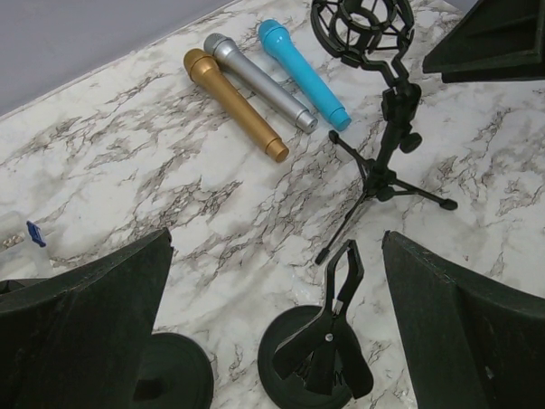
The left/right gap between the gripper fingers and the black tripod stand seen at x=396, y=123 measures ten centimetres right.
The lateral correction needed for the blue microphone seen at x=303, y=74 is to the right.
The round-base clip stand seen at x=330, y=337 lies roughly seven centimetres from the fingertips.
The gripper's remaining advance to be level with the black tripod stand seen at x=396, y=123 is seventeen centimetres.
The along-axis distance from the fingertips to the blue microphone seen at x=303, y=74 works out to forty-one centimetres.
